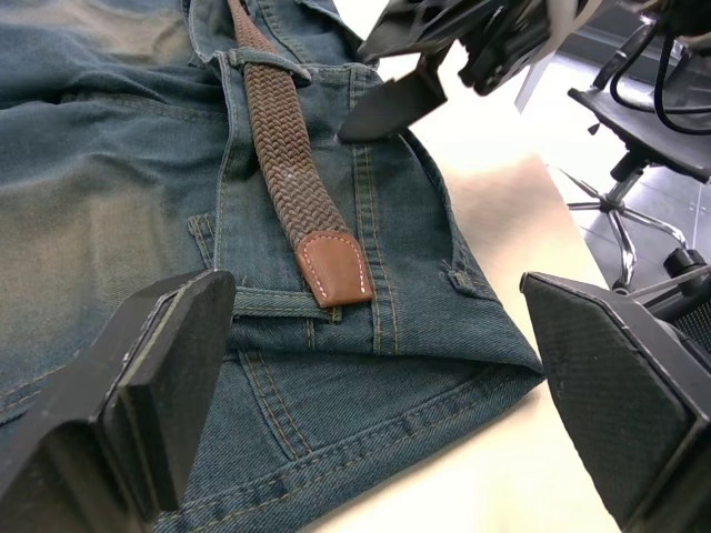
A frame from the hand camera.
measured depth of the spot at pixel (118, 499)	6.1 centimeters
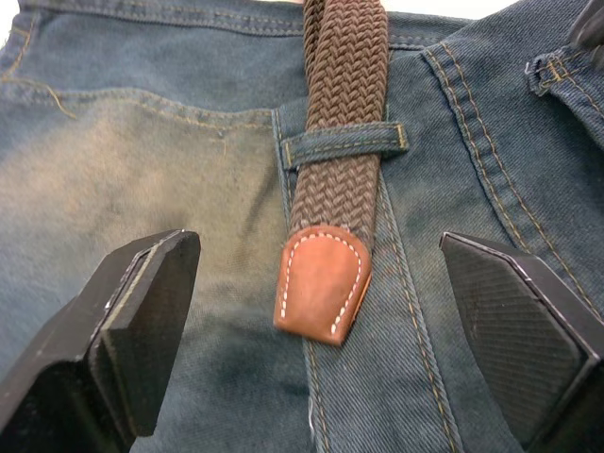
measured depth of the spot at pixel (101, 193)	12.8 centimeters
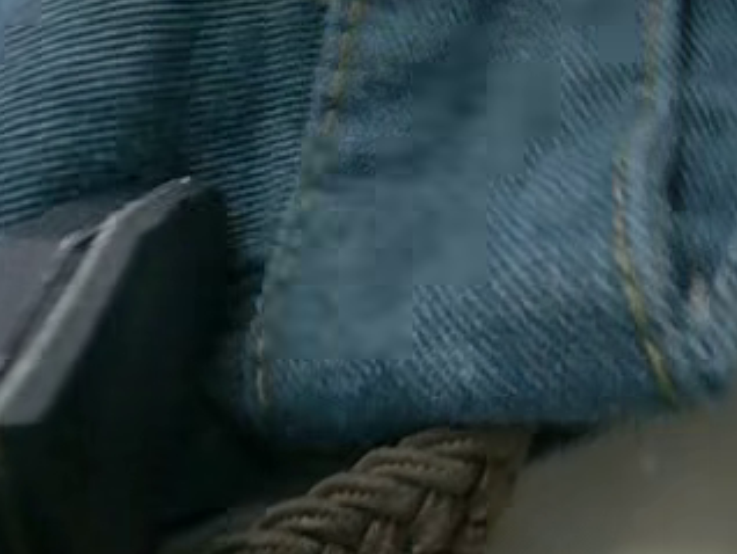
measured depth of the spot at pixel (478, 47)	9.9 centimeters
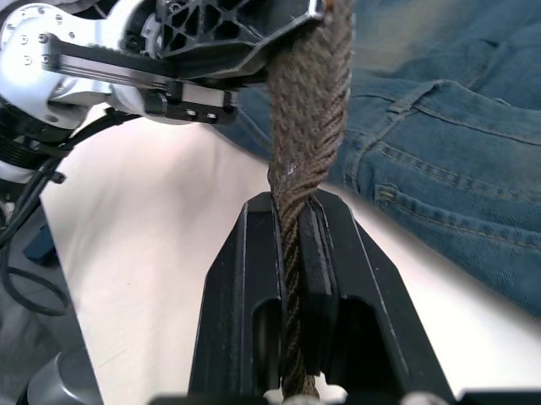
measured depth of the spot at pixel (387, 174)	21.5 centimeters
